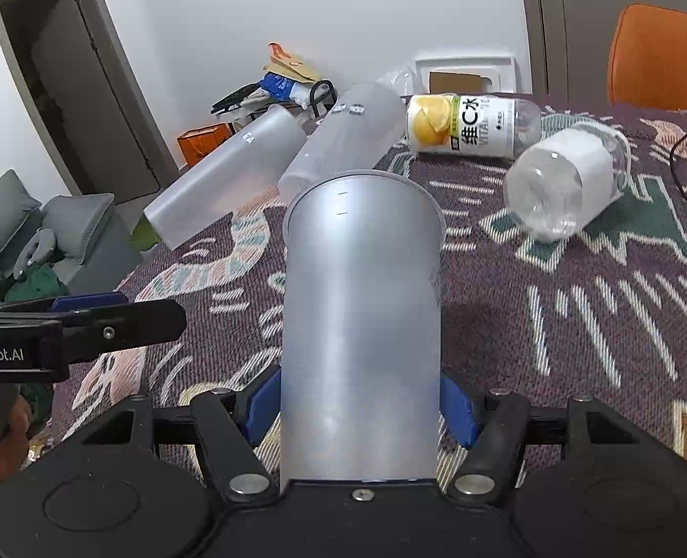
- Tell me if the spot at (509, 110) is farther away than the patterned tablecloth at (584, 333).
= Yes.
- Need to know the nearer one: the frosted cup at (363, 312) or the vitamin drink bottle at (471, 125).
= frosted cup
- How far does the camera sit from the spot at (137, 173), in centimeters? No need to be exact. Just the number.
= 261
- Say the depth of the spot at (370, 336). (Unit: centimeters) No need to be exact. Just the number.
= 11
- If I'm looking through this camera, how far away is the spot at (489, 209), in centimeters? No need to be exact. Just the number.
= 28
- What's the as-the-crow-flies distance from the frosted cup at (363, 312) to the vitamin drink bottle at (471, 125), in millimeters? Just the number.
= 265
